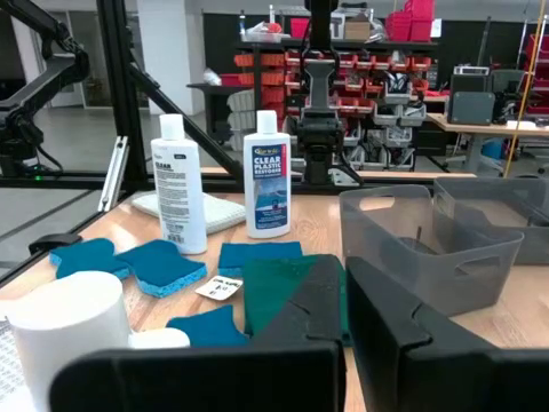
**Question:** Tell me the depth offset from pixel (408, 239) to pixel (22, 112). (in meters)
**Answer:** 0.19m

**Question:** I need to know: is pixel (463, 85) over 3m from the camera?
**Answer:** no

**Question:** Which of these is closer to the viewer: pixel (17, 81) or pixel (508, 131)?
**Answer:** pixel (508, 131)

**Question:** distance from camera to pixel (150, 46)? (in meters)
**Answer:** 4.22m

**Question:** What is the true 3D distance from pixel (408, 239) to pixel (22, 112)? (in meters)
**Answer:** 0.71m

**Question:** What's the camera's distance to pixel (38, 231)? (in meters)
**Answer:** 2.57m

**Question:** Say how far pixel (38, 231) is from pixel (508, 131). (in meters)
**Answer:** 2.97m

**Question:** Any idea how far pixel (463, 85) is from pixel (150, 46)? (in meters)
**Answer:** 3.42m

